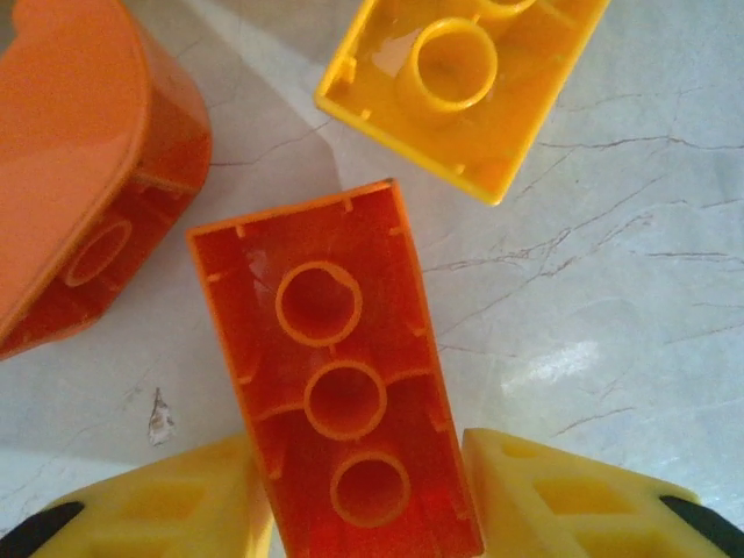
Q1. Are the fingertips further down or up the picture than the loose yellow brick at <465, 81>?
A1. down

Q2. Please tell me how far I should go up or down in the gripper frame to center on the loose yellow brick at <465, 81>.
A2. up by 6.9 centimetres

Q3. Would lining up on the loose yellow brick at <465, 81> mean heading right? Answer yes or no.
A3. yes

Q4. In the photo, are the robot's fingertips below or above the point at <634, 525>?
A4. above

